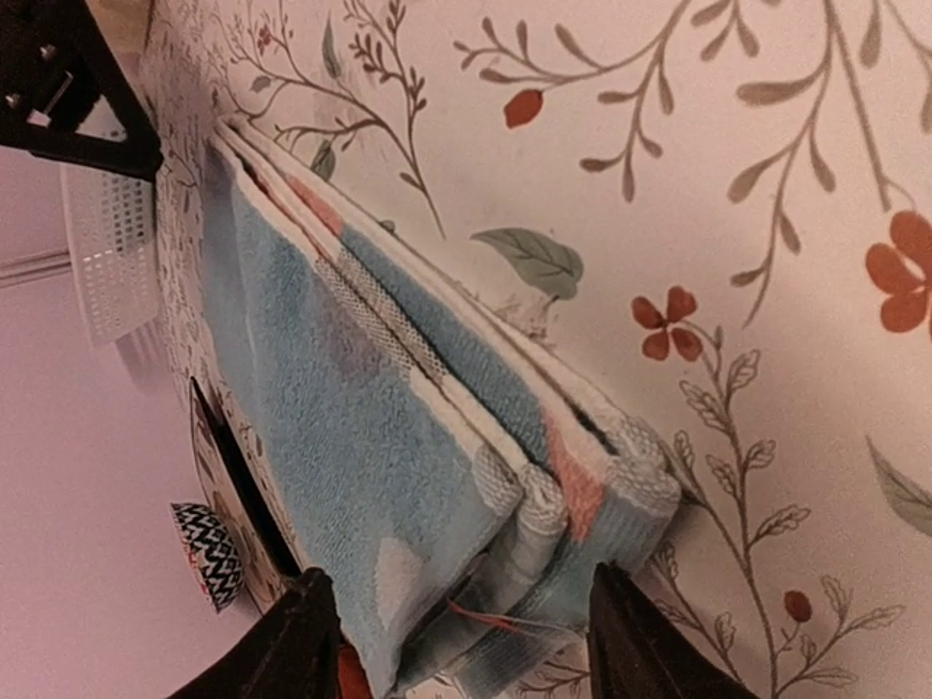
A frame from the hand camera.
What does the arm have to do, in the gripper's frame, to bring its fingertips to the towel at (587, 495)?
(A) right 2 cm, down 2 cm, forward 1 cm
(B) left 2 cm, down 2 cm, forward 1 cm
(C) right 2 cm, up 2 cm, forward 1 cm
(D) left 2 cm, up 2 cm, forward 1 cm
C
